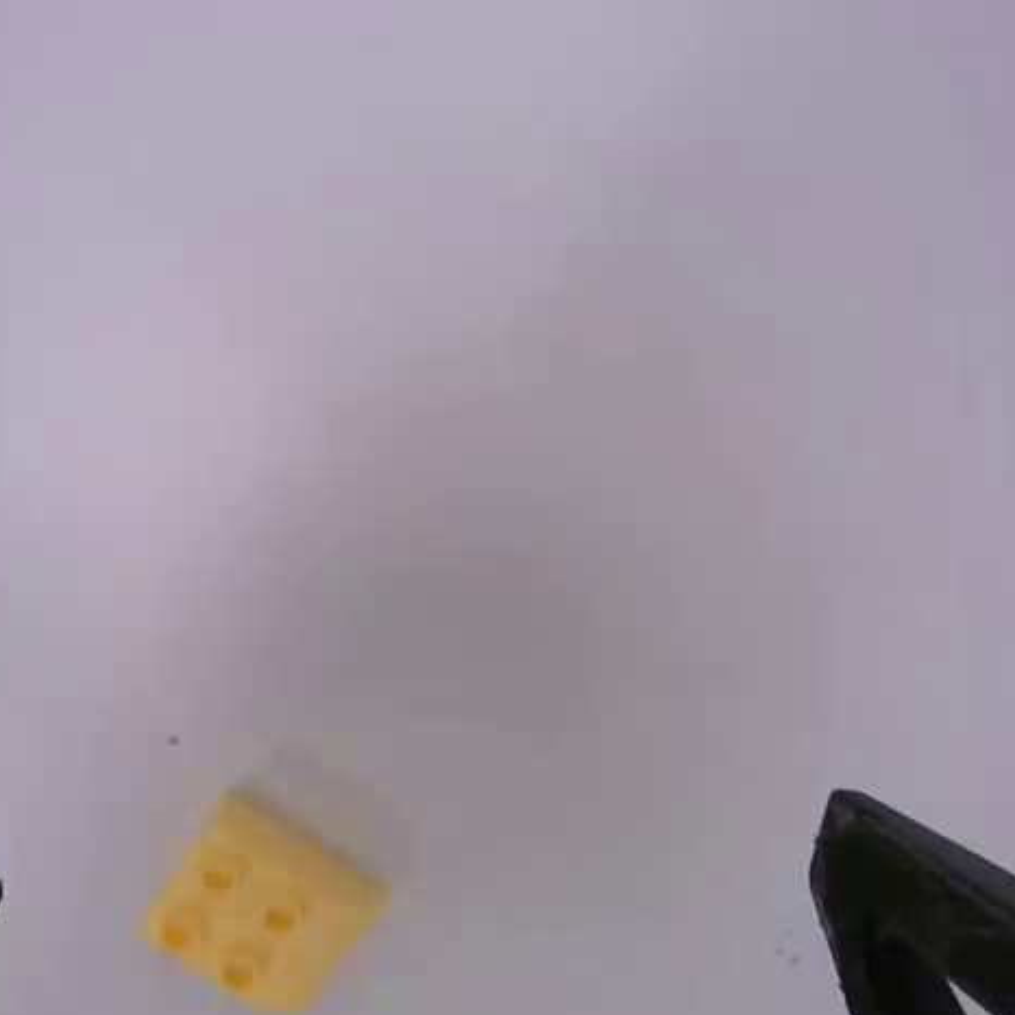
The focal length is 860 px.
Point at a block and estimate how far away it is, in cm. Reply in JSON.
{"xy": [264, 909], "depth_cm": 18.7}
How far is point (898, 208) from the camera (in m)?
0.195
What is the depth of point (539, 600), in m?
0.202
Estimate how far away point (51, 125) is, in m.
0.188
